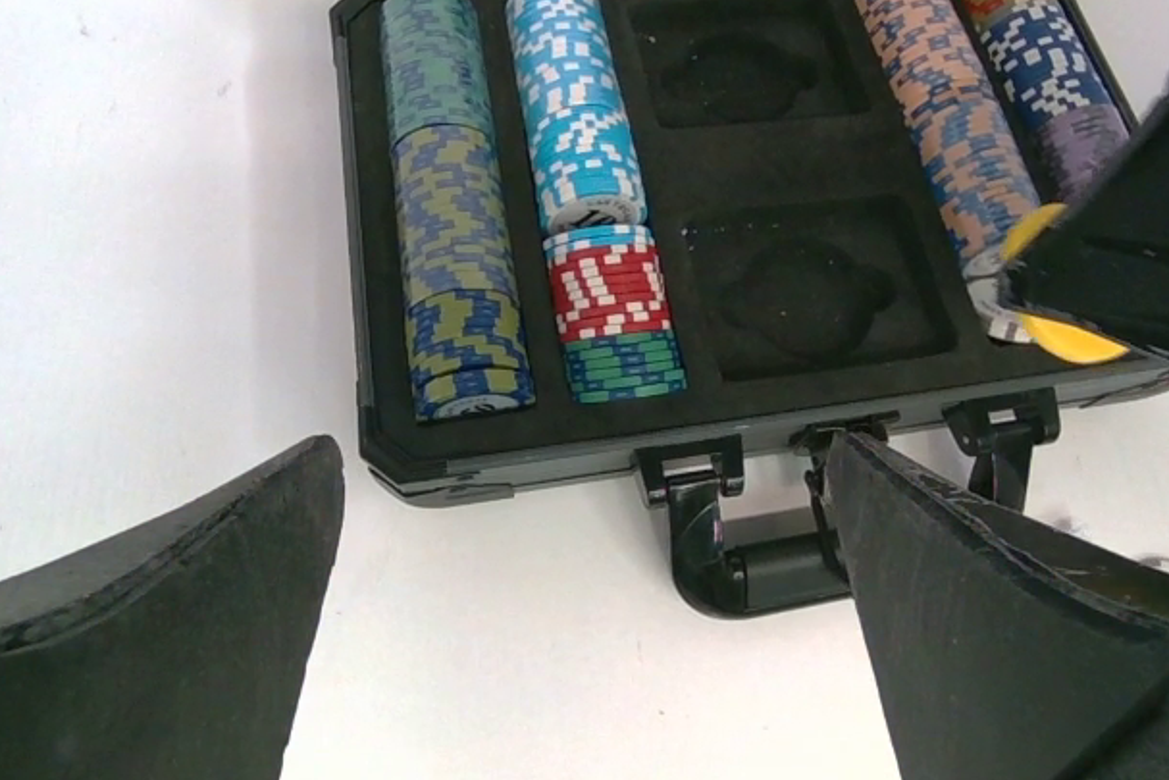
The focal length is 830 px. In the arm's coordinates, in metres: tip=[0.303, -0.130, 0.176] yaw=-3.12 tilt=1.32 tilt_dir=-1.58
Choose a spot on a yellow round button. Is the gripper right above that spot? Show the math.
Yellow round button: pixel (1064, 341)
Going straight down, the gripper lands at: (537, 597)
Gap right in the picture ≈ 0.148 m
Gap up in the picture ≈ 0.059 m
Picture right, in the arm's axes = (cos(yaw), sin(yaw)) = (cos(-3.12), sin(-3.12)) = (-1.000, -0.022)
Picture up, in the arm's axes = (-sin(yaw), cos(yaw)) = (0.022, -1.000)
Move = gap right · picture right + gap up · picture up = 0.148 · (-1.000, -0.022) + 0.059 · (0.022, -1.000) = (-0.147, -0.062) m
New position = tip + move = (0.303, -0.130) + (-0.147, -0.062) = (0.156, -0.192) m
Distance to move = √((-0.147)² + (-0.062)²) = 0.160 m
Lined up (within 0.02 m)? 0.160 ≥ 0.02, so no
